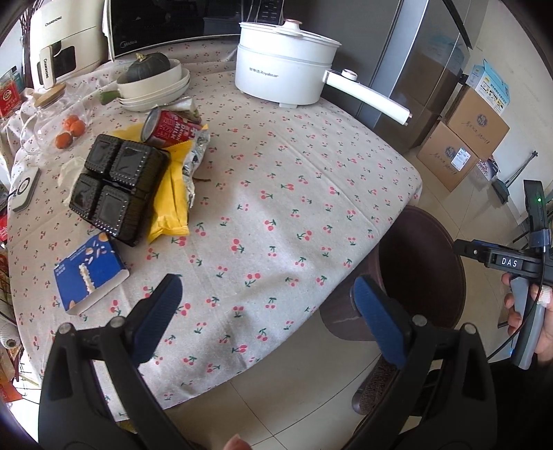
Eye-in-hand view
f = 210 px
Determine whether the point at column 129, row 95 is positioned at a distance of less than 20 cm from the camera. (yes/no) no
